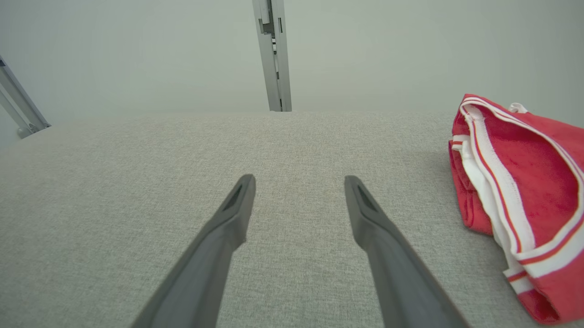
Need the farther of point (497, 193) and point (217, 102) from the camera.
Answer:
point (217, 102)
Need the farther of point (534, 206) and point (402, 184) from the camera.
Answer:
point (402, 184)
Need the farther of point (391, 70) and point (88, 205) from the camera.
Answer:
point (391, 70)
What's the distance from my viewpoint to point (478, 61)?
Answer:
58.8 cm
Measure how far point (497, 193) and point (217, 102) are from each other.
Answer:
74.4 cm
